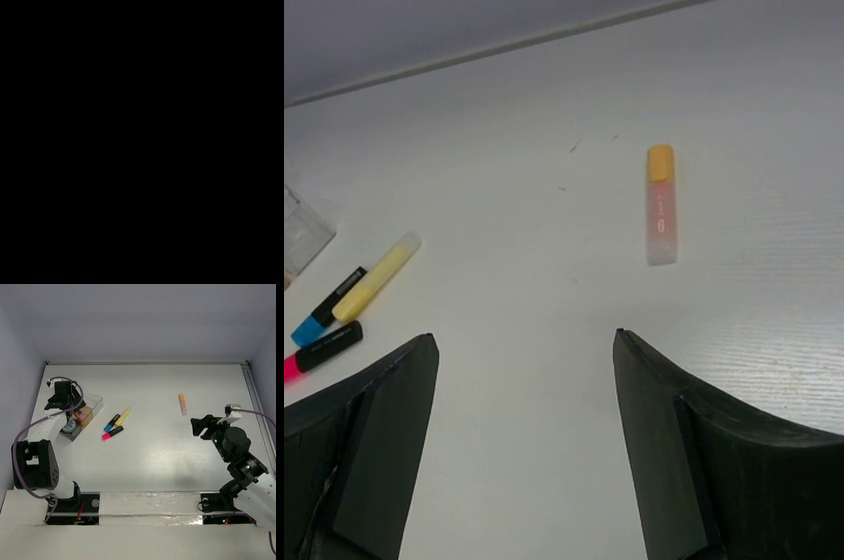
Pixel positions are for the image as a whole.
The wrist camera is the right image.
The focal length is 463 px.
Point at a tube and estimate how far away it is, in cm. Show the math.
Pixel: (661, 204)
Edge pixels: (646, 205), (675, 205)
Span in pixels = 675 - 646 = 29 px
True span ≈ 2.4 cm
Distance = focal length · true span / span in pixels = 463 · 2.4 / 29 = 38.3 cm
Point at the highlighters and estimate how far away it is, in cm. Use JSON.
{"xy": [375, 277], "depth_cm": 48.4}
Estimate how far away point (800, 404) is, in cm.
29.4
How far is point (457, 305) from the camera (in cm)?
44.1
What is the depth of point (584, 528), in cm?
30.9
